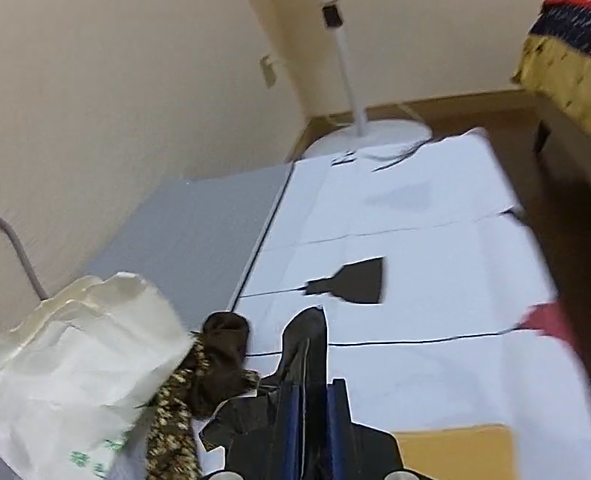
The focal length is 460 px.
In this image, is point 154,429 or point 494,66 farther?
point 494,66

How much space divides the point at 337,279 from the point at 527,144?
1.112 meters

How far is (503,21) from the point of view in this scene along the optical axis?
126.0 cm

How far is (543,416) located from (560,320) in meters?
0.076

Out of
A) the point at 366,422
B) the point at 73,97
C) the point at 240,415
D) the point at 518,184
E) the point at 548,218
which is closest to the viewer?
the point at 240,415

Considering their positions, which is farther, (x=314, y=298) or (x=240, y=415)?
(x=314, y=298)

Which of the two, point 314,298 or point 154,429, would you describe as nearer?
point 154,429

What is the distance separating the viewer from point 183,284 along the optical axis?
1.361 feet

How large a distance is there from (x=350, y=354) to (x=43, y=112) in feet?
1.478

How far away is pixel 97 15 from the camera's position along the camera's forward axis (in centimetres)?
57.5

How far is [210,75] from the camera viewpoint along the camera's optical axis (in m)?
0.911

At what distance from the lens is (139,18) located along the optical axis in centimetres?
68.1

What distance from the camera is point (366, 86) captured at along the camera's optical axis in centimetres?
146.6

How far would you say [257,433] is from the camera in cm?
9.2

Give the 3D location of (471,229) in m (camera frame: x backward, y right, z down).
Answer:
(-0.359, 0.145, -0.010)

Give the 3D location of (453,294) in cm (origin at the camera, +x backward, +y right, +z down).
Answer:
(-30.0, 10.8, 3.6)

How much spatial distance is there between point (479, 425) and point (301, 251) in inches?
9.08

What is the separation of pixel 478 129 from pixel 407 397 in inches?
52.55

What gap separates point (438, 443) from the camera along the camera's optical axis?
20.8 cm

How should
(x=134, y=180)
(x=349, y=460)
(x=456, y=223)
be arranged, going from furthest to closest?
(x=134, y=180)
(x=456, y=223)
(x=349, y=460)

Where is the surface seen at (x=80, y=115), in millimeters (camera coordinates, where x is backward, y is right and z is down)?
(-538, -280, -168)

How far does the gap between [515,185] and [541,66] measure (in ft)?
1.051

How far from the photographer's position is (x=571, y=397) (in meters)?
0.200
